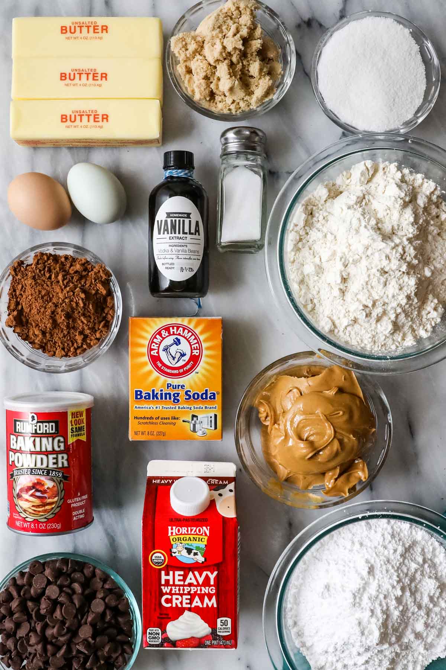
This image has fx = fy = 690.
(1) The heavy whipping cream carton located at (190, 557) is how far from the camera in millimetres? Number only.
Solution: 517
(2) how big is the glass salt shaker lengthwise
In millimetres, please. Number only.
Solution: 100
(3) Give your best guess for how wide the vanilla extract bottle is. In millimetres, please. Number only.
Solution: 46
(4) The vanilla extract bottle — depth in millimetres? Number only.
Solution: 536
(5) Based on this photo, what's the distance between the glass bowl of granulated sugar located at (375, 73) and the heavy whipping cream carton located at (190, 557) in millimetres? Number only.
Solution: 401
